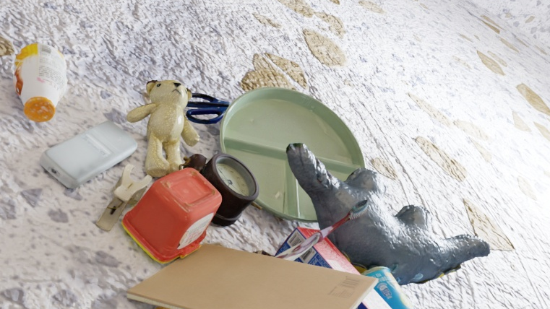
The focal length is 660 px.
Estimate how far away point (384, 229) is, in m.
0.835
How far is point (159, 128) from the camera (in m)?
0.831
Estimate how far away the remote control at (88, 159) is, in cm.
78.6
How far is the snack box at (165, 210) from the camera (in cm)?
73.6
